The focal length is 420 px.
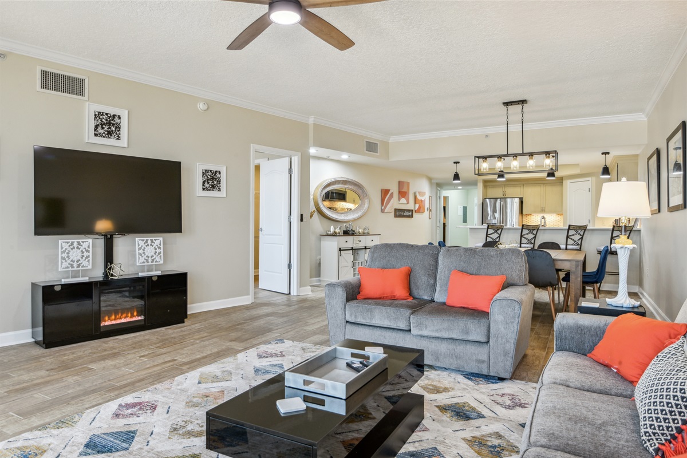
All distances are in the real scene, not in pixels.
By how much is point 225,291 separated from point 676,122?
5254mm

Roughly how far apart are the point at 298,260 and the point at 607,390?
5003 millimetres

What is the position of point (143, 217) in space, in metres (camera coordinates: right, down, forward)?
(-2.12, -0.12, 4.47)

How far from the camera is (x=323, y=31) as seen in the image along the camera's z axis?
2.92m

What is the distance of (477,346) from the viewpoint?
3.01 m

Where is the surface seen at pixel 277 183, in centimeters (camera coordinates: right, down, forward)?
(-102, -71, 657)

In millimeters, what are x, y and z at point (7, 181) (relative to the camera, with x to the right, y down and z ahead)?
(-2998, -421, 3758)

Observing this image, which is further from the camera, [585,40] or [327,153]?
[327,153]

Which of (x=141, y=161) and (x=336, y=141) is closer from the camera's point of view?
(x=141, y=161)

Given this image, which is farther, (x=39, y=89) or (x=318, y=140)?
(x=318, y=140)

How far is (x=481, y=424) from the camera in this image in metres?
2.32

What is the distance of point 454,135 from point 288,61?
4055mm

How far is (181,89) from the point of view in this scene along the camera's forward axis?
4.96 meters

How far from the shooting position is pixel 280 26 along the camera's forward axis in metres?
3.53

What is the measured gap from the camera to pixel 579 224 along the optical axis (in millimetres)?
9398

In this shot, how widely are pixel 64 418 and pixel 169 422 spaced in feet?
2.00

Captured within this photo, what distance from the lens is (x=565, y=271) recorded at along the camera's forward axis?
5465 mm

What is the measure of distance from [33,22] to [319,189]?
189 inches

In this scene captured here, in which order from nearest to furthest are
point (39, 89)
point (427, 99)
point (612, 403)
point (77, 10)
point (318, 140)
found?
1. point (612, 403)
2. point (77, 10)
3. point (39, 89)
4. point (427, 99)
5. point (318, 140)

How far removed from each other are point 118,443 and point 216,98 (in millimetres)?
4238

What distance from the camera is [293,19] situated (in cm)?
267

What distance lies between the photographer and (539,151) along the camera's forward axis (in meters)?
6.46

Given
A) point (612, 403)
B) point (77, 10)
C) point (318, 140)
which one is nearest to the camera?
point (612, 403)
